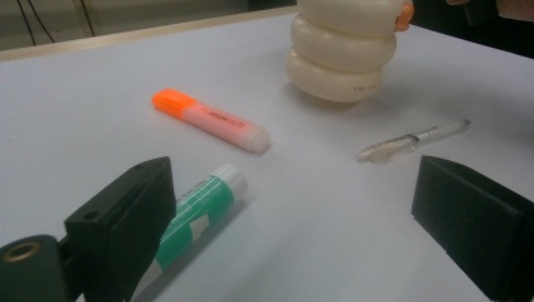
- gripper aperture needed for the highlighter seen at 243,134?
1: 9.8 centimetres 2: 1.0 centimetres 3: 4.6 centimetres 4: 2.2 centimetres
- 4
- What distance is the pen seen at 383,152 from the camera at?
1: 48.1 centimetres 2: 23.5 centimetres
- 2
- Camera-wise, the highlighter seen at 243,134 or the green-and-white glue stick seen at 203,205, which is closer?
1: the highlighter 2: the green-and-white glue stick
- 2
